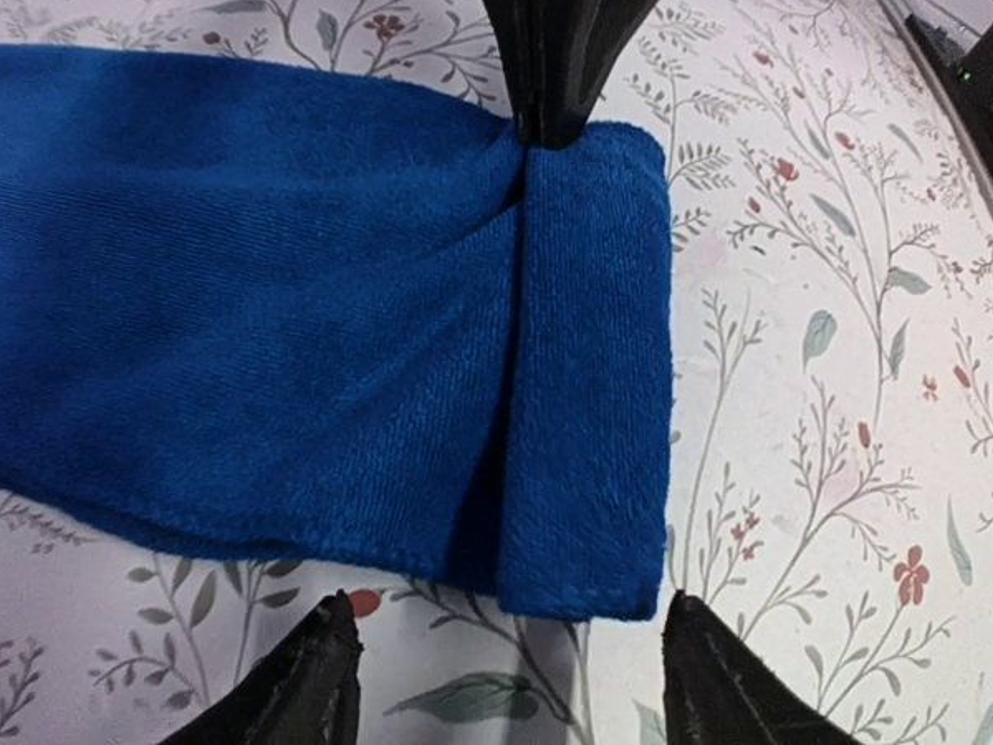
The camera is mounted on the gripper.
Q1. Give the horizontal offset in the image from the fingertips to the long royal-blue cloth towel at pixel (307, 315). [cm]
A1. To line the gripper up with the long royal-blue cloth towel at pixel (307, 315), it needs to move 4.5 centimetres left.

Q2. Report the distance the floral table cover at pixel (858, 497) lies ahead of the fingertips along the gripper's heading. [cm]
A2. The forward offset of the floral table cover at pixel (858, 497) from the gripper's fingertips along the gripper's pointing direction is 4.5 centimetres.

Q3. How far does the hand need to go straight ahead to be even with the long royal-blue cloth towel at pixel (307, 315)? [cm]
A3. The forward distance from the fingertips along the gripper's pointing direction to the long royal-blue cloth towel at pixel (307, 315) is 4.7 centimetres.

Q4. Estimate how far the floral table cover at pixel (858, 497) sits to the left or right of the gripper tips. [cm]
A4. The lateral shift required before the jaws line up with the floral table cover at pixel (858, 497) is 10.2 centimetres right.

